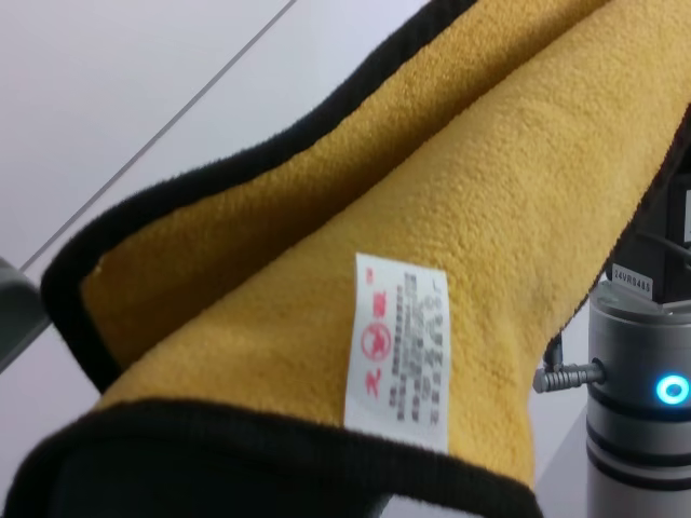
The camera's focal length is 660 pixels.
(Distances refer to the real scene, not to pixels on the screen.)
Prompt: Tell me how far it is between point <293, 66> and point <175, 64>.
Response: 0.136 m

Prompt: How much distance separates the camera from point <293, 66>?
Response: 0.684 m

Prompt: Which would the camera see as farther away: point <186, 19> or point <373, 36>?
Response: Point <373, 36>

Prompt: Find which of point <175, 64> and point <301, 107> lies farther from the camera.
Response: Point <301, 107>

